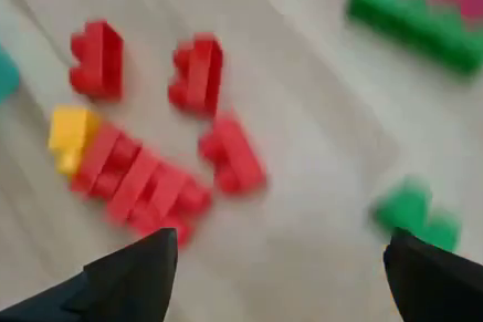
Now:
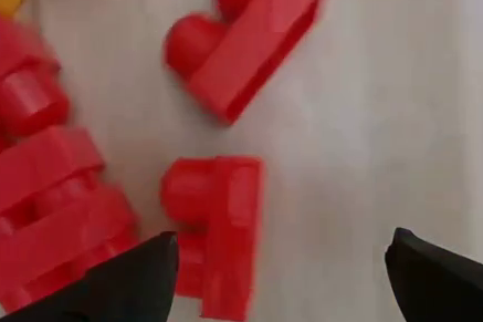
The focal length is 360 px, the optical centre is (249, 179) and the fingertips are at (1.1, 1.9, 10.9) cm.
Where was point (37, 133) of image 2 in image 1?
[134, 162]
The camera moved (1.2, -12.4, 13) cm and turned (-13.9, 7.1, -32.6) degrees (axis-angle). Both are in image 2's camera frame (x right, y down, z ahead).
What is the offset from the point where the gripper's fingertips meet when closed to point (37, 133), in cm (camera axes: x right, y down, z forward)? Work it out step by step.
Same point in image 1: (134, 162)
Lens distortion: small
With the camera's turn undone = (134, 162) rotated by (13.9, -7.1, 32.6) degrees = (132, -8)
Disparity in y = -8 - 133 = -141 px
Pixels from centre = -8 - 179 = -187 px
Depth = (focal length * move down - pixels from centre * move ahead) / disparity = (360 * (-12.4) - (-187) * 13) / (-141) = (-4464 - (-2431)) / (-141) = -2033 / (-141) = 14.4 cm
Right of the camera = (x - centre x) * depth / focal length = (37 - 249) * 14.4 / 360 = -8.5 cm
Down from the camera = (y - centre y) * depth / focal length = (133 - 179) * 14.4 / 360 = -1.8 cm
From the fingertips = (right, down, depth) - fingertips = (-8.5, -1.8, 14.4) - (1.1, 1.9, 10.9) = (-9.6, -3.7, 3.5) cm
Between the fingers? no
